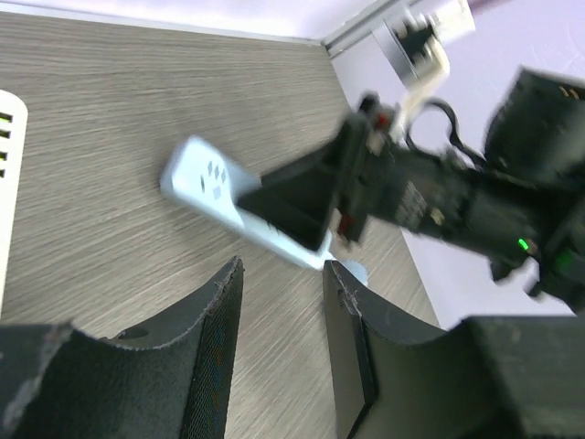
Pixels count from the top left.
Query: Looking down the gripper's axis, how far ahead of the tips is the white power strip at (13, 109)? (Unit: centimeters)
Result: 8.7 centimeters
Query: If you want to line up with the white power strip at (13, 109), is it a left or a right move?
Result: Left
